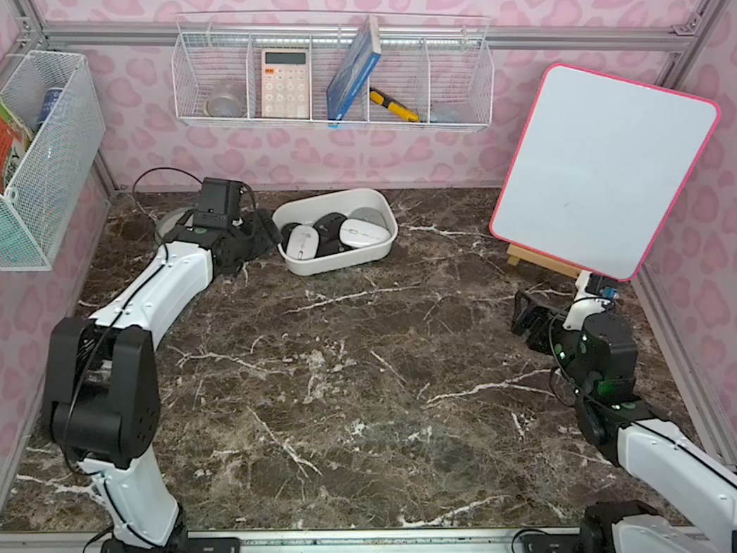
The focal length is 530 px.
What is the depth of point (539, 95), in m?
0.944
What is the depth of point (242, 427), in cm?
88.2
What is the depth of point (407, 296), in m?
1.043
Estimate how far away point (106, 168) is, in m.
1.220
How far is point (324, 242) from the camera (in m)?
1.103
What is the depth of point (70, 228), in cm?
86.9
